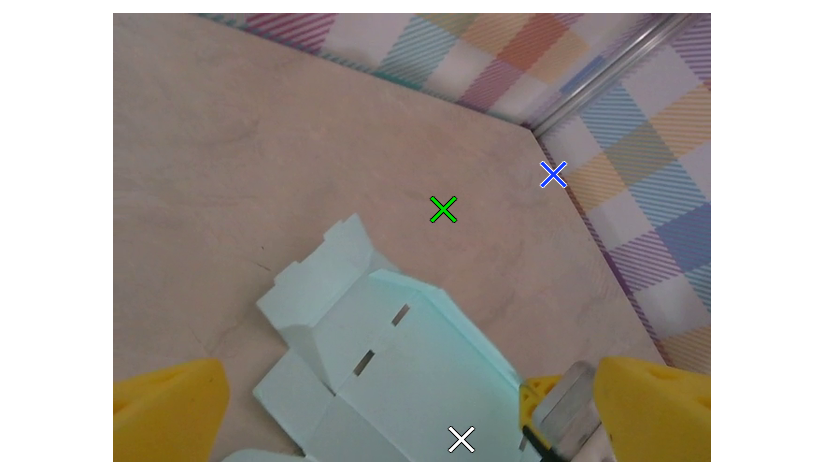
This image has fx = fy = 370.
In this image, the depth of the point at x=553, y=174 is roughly 69 cm.
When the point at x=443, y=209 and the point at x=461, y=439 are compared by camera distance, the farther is the point at x=443, y=209.
